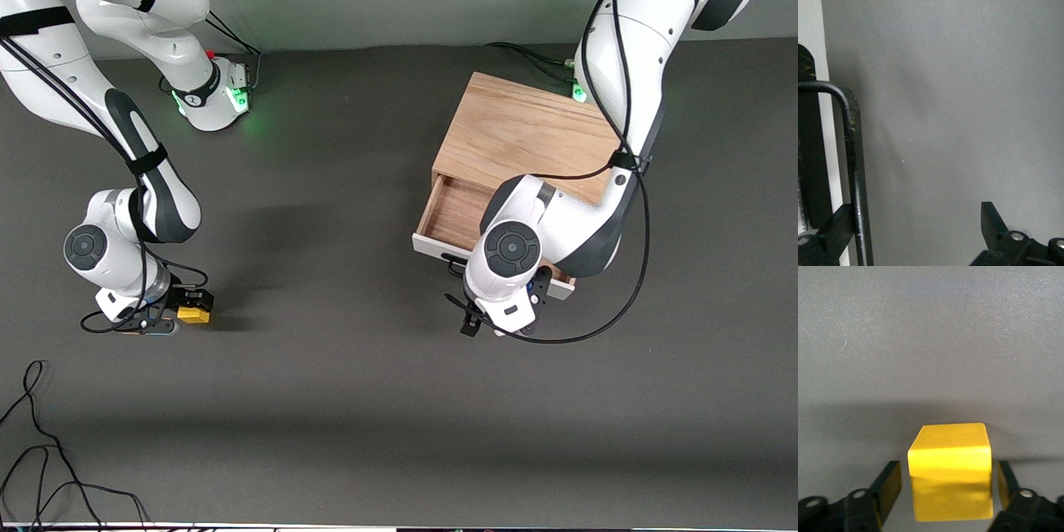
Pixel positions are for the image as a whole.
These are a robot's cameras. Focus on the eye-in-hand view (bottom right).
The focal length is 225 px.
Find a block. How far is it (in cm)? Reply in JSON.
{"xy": [950, 477], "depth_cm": 13.1}
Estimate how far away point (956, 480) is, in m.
0.13
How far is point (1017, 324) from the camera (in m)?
0.17
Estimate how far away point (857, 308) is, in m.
0.17
